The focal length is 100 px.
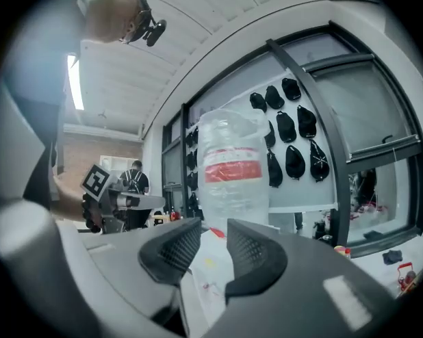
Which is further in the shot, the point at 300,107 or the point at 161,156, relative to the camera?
the point at 161,156

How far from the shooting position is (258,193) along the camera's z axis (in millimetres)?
298

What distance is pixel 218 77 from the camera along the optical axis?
1.20m

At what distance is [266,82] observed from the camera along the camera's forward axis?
76.2cm

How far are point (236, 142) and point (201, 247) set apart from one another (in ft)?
1.23

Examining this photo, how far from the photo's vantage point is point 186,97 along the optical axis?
1578 mm

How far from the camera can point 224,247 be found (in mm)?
277

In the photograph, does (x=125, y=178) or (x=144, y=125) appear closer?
(x=125, y=178)

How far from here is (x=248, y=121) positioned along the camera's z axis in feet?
0.97

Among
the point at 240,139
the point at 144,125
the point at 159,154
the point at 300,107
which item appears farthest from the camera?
the point at 144,125

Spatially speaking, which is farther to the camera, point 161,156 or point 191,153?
point 161,156

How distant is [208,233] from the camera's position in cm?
37.6

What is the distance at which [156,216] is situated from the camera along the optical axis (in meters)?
1.31

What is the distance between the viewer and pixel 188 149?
1.58 metres

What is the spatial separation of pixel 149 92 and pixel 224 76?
146.8 cm

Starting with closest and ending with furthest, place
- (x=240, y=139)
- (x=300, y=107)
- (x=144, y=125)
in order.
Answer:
(x=240, y=139)
(x=300, y=107)
(x=144, y=125)

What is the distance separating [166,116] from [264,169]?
2.40 m

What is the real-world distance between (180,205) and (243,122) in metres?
1.93

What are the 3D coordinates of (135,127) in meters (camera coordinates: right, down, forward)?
(-2.253, -1.224, 2.525)

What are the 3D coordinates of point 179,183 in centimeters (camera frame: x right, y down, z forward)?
(-52.9, 23.3, 167.0)

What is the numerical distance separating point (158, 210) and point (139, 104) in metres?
2.33

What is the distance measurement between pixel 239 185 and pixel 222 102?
50.07 inches

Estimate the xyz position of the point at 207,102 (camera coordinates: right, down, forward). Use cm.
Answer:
(-6.4, -100.4, 140.6)
